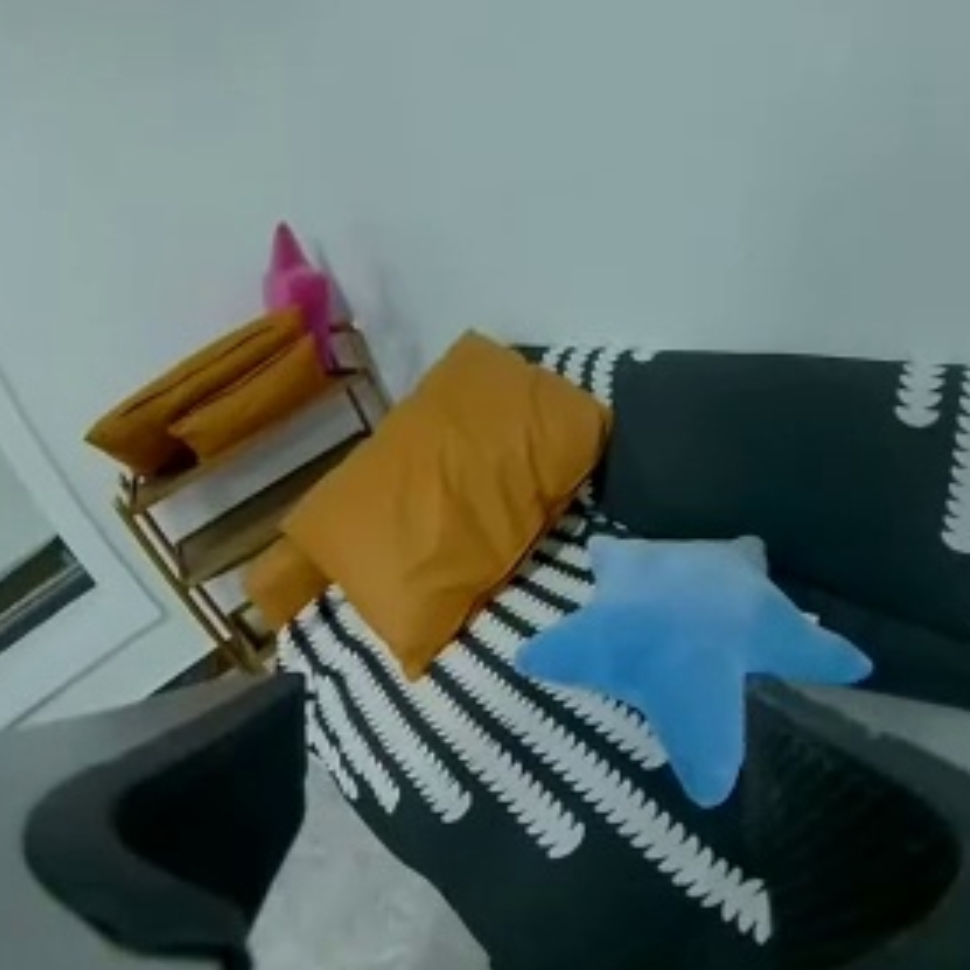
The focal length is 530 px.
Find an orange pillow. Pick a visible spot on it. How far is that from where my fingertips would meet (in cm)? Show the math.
Where the fingertips would meet: at (481, 677), depth ≈ 10.7 cm
Orange pillow: at (439, 485), depth ≈ 79.1 cm
Forward = object depth − fingertip depth = 79.1 − 10.7 = 68.4 cm
Right of the fingertips ≈ -10.6 cm
Down from the fingertips ≈ 3.2 cm
Straight-line distance = √(forward² + right² + down²) = √(68.4² + (-10.6)² + 3.2²) = 69.3 cm
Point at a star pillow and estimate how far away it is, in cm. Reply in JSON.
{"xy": [684, 632], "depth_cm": 46.1}
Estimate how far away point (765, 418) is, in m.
0.610
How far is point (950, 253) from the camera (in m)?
0.412
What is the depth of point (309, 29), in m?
0.974
